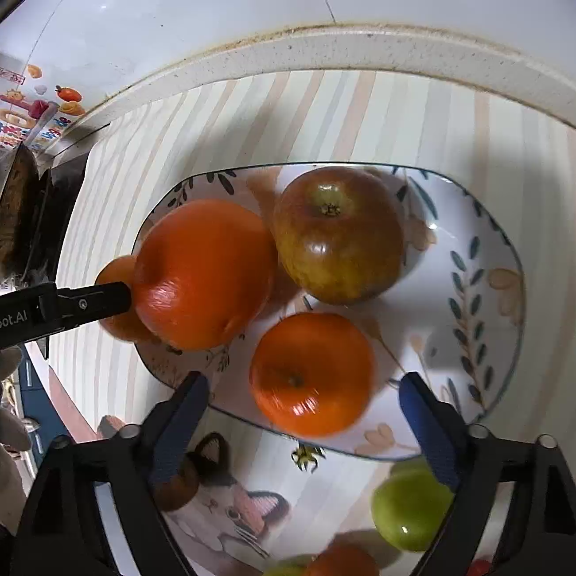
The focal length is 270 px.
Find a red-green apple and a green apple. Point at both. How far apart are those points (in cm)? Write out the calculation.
Red-green apple: pixel (340, 233), depth ~ 10.1 cm
Green apple: pixel (410, 509), depth ~ 9.9 cm
Gap across the image ~ 13.6 cm
Depth gap = 10.1 - 9.9 = 0.2 cm
Straight-line distance = sqrt(gap across the image**2 + depth gap**2) = sqrt(13.6**2 + 0.2**2) = 13.6 cm
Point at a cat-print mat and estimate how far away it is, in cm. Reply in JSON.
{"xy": [238, 505], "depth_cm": 18.1}
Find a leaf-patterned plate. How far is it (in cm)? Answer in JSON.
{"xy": [495, 265], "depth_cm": 11.4}
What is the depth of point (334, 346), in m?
0.11
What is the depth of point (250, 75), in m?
0.21
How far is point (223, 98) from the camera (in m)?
0.22
